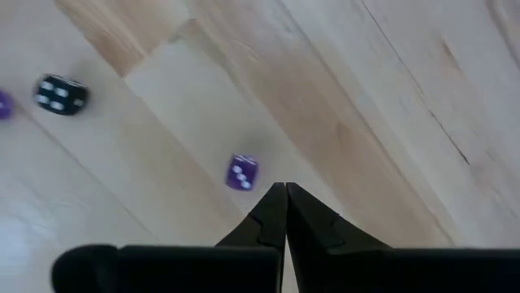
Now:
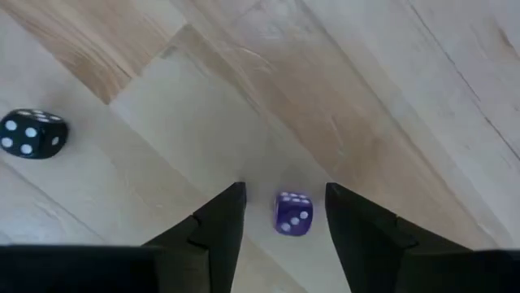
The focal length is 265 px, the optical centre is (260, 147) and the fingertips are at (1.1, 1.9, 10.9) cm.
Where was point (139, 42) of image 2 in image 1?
[152, 29]
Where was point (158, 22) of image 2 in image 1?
[168, 14]
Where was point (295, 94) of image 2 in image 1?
[276, 82]
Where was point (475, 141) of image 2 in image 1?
[422, 130]
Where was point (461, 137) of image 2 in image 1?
[410, 126]
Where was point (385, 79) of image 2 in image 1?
[349, 75]
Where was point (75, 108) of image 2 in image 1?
[96, 78]
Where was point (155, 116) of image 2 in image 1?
[160, 90]
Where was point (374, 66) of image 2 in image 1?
[340, 63]
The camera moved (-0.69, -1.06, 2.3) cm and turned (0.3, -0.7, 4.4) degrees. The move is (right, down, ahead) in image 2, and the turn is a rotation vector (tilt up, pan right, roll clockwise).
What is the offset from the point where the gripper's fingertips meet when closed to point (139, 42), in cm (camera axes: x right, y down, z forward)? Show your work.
In image 1: (152, 29)
Lens distortion: small
Without the rotation = (152, 29) rotated by (-0.3, 0.7, -4.4) degrees = (147, 40)
Shift in x = 147 - 139 = 8 px, too small to triangulate
Depth ≈ 9.4 cm
Right of the camera = (x - centre x) * depth / focal length = (139 - 260) * 9.4 / 265 = -4.3 cm
Down from the camera = (y - centre y) * depth / focal length = (42 - 147) * 9.4 / 265 = -3.7 cm
Offset = (right, down, depth) - fingertips = (-4.3, -3.7, 9.4) - (1.1, 1.9, 10.9) = (-5.4, -5.6, -1.5) cm
Would the fingertips close on that exact spot? no
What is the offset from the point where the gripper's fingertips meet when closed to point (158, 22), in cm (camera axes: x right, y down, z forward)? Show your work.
In image 1: (168, 14)
Lens distortion: small
Without the rotation = (168, 14) rotated by (-0.3, 0.7, -4.4) degrees = (162, 24)
Shift in x = 162 - 158 = 4 px, too small to triangulate
Depth ≈ 9.3 cm
Right of the camera = (x - centre x) * depth / focal length = (158 - 260) * 9.3 / 265 = -3.6 cm
Down from the camera = (y - centre y) * depth / focal length = (22 - 147) * 9.3 / 265 = -4.4 cm
Offset = (right, down, depth) - fingertips = (-3.6, -4.4, 9.3) - (1.1, 1.9, 10.9) = (-4.7, -6.3, -1.6) cm
Would the fingertips close on that exact spot? no
